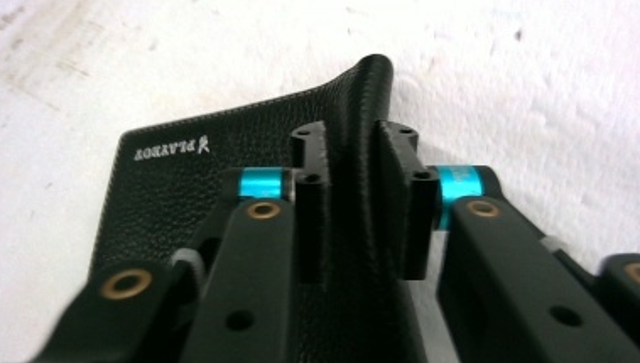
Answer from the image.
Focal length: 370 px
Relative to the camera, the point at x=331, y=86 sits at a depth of 116 millimetres.
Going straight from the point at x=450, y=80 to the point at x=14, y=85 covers 233 millimetres.
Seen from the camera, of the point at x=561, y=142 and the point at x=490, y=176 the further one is the point at x=561, y=142.
